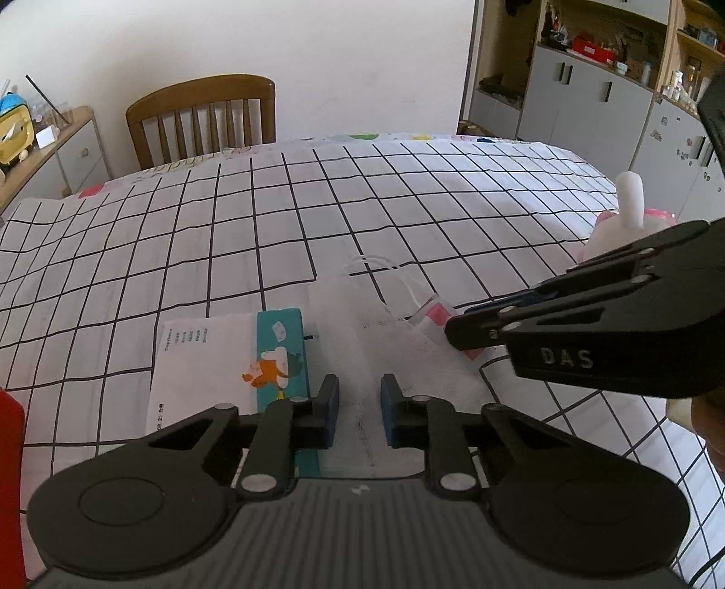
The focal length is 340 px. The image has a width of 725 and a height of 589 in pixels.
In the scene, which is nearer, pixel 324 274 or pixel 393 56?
pixel 324 274

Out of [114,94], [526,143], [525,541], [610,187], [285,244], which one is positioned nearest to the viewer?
[525,541]

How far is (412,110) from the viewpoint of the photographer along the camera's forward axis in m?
1.095

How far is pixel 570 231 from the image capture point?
0.306m

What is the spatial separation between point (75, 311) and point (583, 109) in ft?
8.171

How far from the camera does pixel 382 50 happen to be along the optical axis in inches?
35.27

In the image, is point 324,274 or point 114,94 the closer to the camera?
point 324,274

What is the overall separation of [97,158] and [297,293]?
3.277 feet

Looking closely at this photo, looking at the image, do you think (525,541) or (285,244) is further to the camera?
(285,244)

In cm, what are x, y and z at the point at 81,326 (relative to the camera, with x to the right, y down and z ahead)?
(-21.4, 1.9, 19.5)

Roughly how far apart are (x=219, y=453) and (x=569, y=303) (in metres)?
0.113

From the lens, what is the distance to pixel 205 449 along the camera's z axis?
6.5cm

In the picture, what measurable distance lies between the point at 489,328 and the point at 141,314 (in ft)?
0.741

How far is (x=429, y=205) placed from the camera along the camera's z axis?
0.313 metres

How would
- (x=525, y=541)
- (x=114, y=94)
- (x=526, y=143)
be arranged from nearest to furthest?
(x=525, y=541) < (x=526, y=143) < (x=114, y=94)

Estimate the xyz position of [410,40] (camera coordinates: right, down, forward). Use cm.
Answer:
(17.3, -88.3, 88.8)

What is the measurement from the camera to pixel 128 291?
0.223m

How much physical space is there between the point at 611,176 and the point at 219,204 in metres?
2.224

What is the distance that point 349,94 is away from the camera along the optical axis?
0.983m

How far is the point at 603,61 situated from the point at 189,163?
2379mm

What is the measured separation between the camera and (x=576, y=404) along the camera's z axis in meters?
0.173

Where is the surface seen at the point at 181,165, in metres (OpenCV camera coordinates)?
(-0.233, -0.178, 0.373)

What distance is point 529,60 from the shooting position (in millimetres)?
1878
